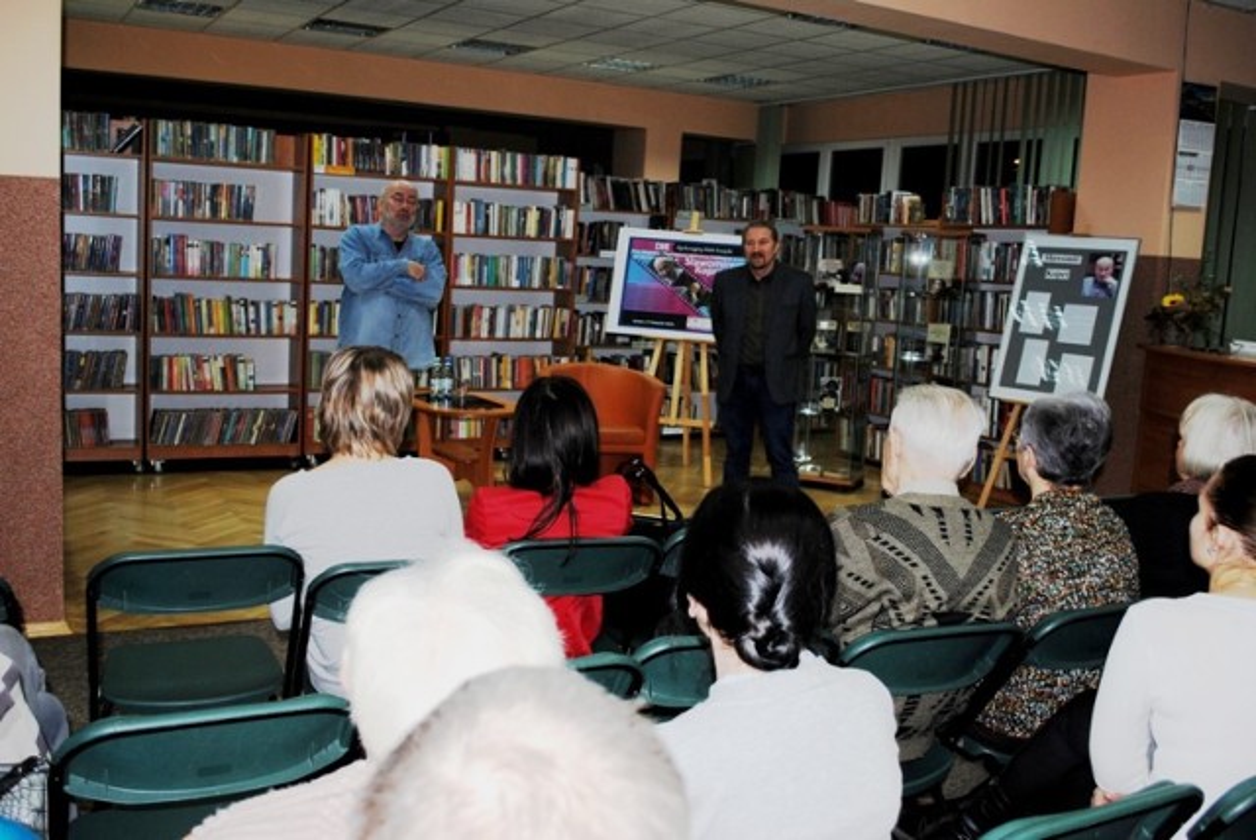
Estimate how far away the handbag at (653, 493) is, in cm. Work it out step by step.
Endpoints: (620, 466), (671, 538)
True span ≈ 28.5 cm
Span in the image = sqrt((671 - 620)^2 + (538 - 466)^2) = 88 px
Focal length ≈ 1190 px
Distance from the camera = focal length * true span / span in the image = 1190 * 28.5 / 88 = 385.4 cm
